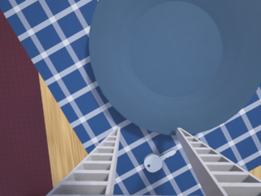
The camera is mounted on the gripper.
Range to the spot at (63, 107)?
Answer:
Around 0.139 m.
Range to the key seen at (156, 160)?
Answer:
Around 0.141 m.
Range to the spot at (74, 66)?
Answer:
Around 0.137 m.
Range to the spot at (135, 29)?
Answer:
Around 0.132 m.
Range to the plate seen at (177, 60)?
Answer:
Around 0.134 m.
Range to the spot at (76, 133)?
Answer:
Around 0.141 m.
